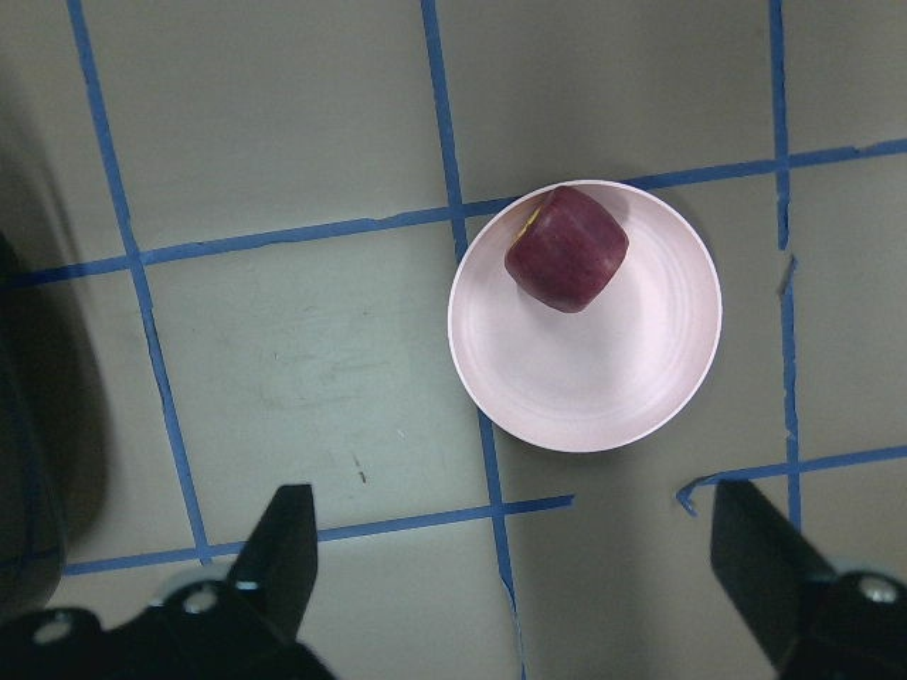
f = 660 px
1. Splitting the image down the middle and listing items per half, on which half's list, left or right, does the plate @ (594, 370) appear?
right
2. Which side of the apple do I put my fingers on to slide it farther from the gripper, right or left, in the camera view?
left
3. Which side of the image has the plate @ (594, 370) in it, left or right?
right
